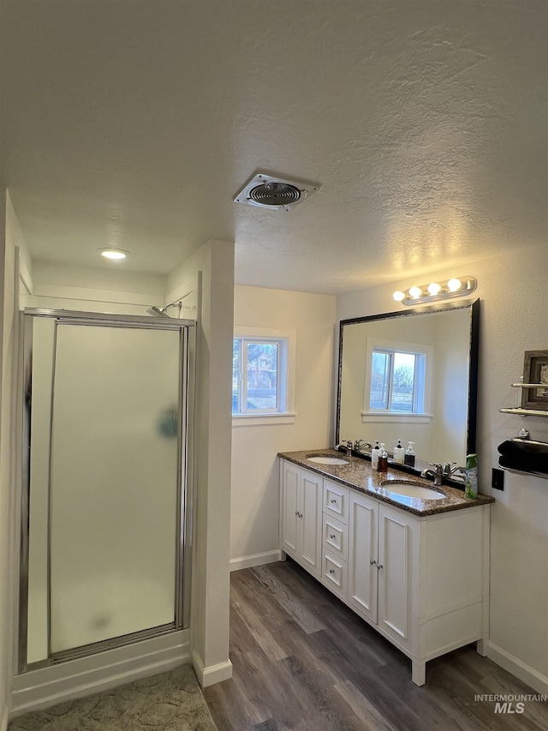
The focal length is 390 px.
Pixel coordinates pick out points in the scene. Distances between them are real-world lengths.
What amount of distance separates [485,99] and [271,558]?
339 cm

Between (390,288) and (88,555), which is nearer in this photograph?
(88,555)

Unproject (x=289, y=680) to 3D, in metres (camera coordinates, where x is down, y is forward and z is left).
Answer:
(1.67, 2.09, -0.08)

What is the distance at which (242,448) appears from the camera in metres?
3.28

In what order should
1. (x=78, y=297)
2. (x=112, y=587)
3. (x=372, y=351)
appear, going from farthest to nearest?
(x=372, y=351)
(x=78, y=297)
(x=112, y=587)

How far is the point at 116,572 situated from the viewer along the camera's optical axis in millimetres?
2152

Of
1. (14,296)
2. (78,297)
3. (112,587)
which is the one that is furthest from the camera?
(78,297)

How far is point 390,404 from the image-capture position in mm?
3088

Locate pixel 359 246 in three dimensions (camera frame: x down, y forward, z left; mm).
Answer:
(-654, 2162, -468)

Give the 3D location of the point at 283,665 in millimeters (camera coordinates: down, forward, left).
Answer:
(1670, 2193, -55)

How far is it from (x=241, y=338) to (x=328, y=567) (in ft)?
6.12

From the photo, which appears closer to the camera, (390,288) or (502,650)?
(502,650)

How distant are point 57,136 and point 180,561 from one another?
211cm

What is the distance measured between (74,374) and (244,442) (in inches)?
62.5

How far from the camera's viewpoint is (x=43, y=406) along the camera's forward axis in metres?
1.97

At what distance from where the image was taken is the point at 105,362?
2123 mm

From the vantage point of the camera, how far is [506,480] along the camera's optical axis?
221 centimetres

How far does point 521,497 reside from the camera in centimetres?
214

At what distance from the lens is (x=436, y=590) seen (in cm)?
213

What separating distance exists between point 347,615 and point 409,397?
1.56m

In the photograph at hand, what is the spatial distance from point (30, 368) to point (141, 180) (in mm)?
1099

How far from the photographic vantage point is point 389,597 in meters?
2.27
